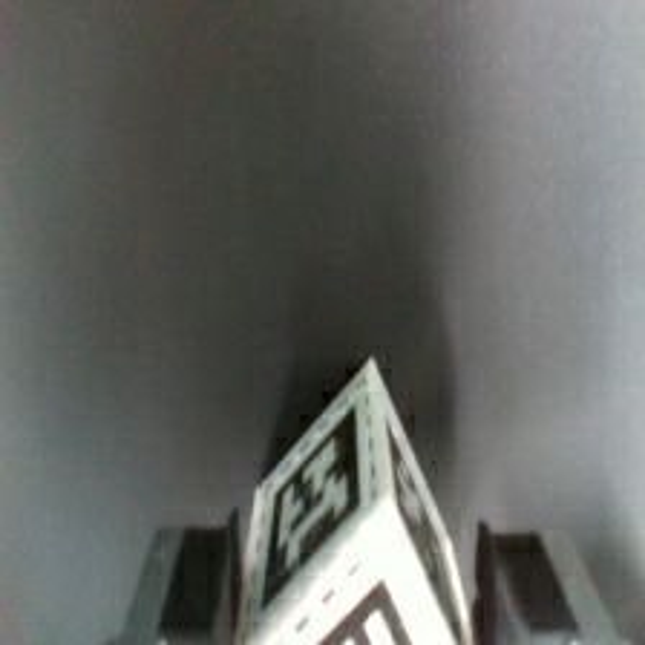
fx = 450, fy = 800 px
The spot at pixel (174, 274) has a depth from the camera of nine centimetres.
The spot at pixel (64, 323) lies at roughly nine centimetres from the camera.
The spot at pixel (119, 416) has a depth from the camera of ten centimetres.
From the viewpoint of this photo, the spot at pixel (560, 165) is eight centimetres away.
